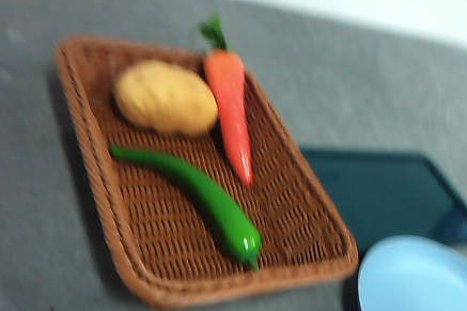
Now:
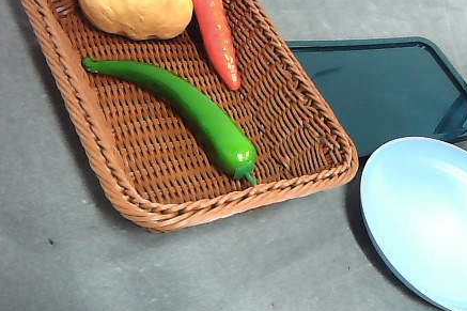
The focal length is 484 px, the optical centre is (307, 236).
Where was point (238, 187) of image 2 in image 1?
[241, 271]
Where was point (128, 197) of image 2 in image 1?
[137, 272]
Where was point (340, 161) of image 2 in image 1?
[340, 253]
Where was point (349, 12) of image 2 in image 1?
[355, 125]
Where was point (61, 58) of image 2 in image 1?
[92, 142]
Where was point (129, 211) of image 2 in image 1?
[136, 285]
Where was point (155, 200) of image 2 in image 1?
[160, 278]
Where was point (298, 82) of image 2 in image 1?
[305, 181]
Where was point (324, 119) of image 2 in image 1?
[327, 213]
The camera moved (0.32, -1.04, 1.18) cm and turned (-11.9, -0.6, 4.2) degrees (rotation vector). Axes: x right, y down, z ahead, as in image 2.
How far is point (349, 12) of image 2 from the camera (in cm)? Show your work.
Match in image 1: (355, 125)
Lens distortion: small
Without the rotation = (355, 125) rotated by (11.9, 0.6, -4.2) degrees = (351, 8)
Disparity in y = 8 - 12 = -4 px, too small to triangulate
Estimated depth ≈ 61.4 cm
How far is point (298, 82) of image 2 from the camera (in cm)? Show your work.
Match in image 1: (305, 181)
Lens distortion: small
Without the rotation = (305, 181) rotated by (11.9, 0.6, -4.2) degrees = (302, 75)
Disparity in y = 75 - 82 = -7 px, too small to triangulate
Estimated depth ≈ 41.6 cm
